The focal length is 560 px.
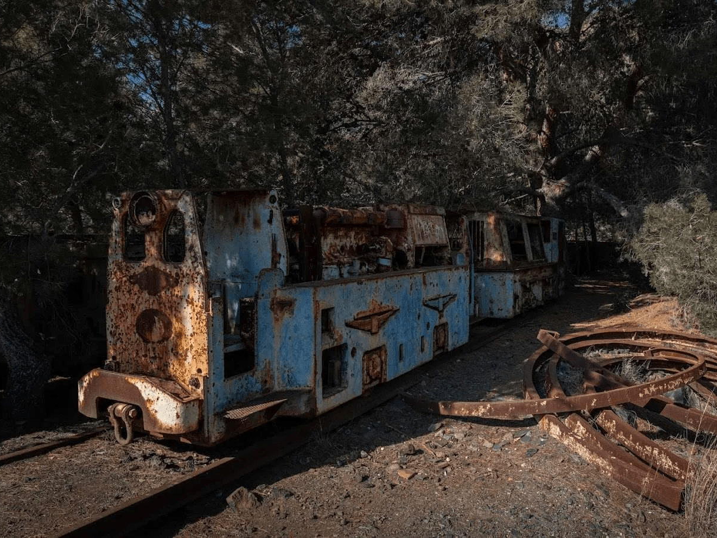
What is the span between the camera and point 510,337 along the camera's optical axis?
381 inches

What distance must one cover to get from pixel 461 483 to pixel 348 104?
1146 cm

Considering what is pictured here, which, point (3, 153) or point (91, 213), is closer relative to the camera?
point (3, 153)

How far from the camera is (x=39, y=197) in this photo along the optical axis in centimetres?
627

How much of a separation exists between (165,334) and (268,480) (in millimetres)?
1361

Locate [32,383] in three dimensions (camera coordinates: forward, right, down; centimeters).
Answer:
(609, -352, 124)

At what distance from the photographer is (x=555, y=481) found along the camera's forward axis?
13.9 ft

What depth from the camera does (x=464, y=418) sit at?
5632mm

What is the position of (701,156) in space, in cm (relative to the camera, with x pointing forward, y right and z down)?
(1229, 761, -250)

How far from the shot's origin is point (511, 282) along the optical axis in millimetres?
10145

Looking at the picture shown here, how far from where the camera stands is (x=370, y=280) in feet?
18.2

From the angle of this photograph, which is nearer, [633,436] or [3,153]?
[633,436]

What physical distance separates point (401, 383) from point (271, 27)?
8.22 metres

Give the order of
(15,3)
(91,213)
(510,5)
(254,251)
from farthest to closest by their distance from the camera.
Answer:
(510,5) → (91,213) → (15,3) → (254,251)

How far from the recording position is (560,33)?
13286 millimetres

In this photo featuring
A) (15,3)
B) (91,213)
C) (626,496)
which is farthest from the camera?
(91,213)

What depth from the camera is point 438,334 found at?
727cm

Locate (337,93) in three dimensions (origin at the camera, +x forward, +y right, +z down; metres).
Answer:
(13.33, -0.51, -4.18)

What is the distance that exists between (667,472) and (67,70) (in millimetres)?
7132

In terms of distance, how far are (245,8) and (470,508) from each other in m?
8.18

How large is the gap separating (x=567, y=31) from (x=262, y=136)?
912 centimetres

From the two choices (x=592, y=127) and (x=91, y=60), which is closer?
(x=91, y=60)

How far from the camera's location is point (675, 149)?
43.4ft
